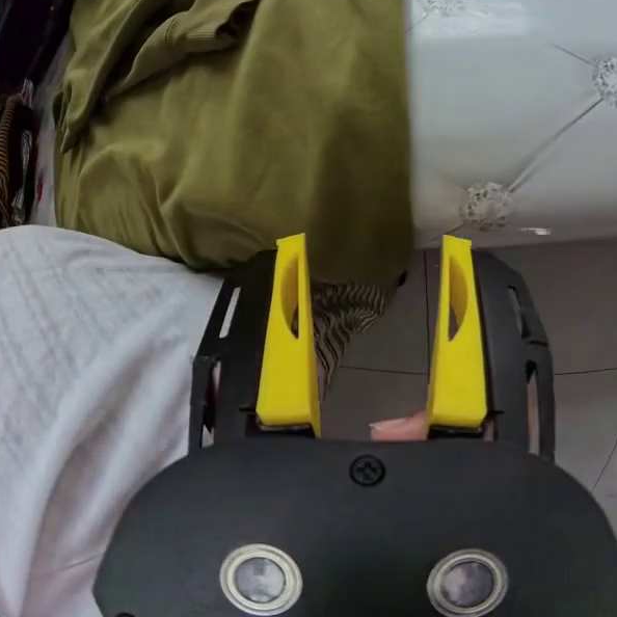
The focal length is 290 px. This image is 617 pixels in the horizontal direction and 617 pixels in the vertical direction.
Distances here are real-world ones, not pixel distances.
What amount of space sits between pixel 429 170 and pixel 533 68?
0.096m

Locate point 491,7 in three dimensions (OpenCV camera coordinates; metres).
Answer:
(0.110, -0.184, 0.091)

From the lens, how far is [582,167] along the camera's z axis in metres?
0.107

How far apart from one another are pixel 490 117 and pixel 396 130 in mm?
59

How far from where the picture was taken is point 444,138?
0.141 meters

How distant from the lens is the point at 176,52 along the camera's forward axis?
0.188 m

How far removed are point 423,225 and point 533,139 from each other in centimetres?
9.1

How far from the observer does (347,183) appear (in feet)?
0.539

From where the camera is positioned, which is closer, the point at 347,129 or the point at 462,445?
the point at 462,445

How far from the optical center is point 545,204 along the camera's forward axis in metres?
0.132

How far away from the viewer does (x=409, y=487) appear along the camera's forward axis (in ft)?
0.155

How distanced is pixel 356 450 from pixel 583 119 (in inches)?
7.90

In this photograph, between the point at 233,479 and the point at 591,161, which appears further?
the point at 591,161

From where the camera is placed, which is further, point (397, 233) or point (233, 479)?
point (397, 233)

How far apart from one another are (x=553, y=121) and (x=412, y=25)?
0.366ft

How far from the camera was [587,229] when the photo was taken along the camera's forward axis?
0.131 metres

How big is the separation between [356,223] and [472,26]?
0.155 metres

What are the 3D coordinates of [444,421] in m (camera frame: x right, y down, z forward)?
(0.030, 0.027, 0.061)

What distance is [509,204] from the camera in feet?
0.470

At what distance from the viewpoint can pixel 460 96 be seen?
12.5 cm

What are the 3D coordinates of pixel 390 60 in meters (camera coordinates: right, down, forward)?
(0.045, -0.146, 0.127)
